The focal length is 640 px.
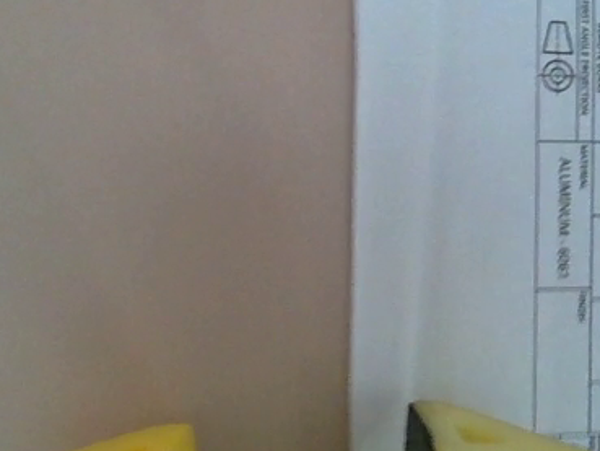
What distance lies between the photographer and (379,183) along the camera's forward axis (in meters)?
0.105

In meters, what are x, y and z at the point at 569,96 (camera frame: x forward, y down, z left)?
(0.108, -0.022, -0.046)

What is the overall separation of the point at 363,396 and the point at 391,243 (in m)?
0.026

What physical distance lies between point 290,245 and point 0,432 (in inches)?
2.12

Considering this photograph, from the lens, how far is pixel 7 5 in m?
0.096

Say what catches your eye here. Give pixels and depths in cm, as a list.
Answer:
- folder (72, 135): 9.8 cm
- file (462, 101): 10.6 cm

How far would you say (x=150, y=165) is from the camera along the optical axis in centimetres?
10.0

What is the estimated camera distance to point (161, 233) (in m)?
0.100

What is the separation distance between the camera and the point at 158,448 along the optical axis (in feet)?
0.274

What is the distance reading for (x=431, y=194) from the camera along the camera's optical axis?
10.7 centimetres

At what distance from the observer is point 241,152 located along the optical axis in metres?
0.101

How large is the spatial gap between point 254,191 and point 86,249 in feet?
0.091

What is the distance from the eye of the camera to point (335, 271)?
4.13 inches

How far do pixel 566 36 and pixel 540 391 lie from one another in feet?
0.198

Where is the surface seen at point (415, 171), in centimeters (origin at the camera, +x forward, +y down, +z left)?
(10.6, -0.9, -1.9)
